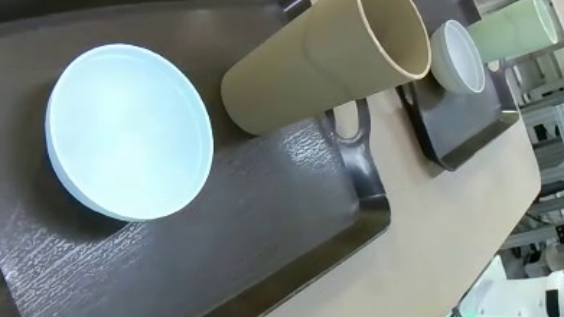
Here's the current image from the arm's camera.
The breadth of the tan cup is about 7.2 cm.
The bowl at (x=127, y=121) and the tray at (x=104, y=306) sit about 12.6 cm from each other.
Along the camera's viewing axis, the bowl at (x=127, y=121) is 33.7 cm out.
